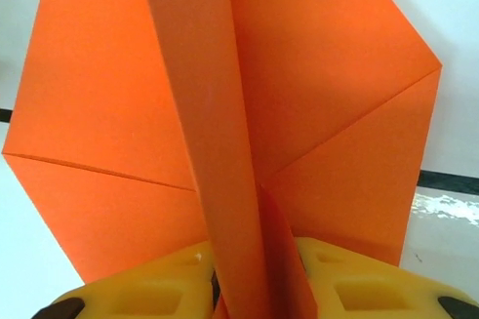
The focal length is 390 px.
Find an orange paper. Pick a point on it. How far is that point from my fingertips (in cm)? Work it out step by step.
Where the fingertips would meet: pixel (258, 259), depth ≈ 9.3 cm
Orange paper: pixel (139, 130), depth ≈ 10.4 cm
Forward = object depth - fingertip depth = 10.4 - 9.3 = 1.1 cm
Right of the fingertips ≈ -3.2 cm
Down from the fingertips ≈ -3.1 cm
Total distance = √(forward² + right² + down²) = √(1.1² + (-3.2)² + (-3.1)²) = 4.6 cm
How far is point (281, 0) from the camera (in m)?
0.10
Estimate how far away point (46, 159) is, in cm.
10.8
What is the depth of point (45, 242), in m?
0.11
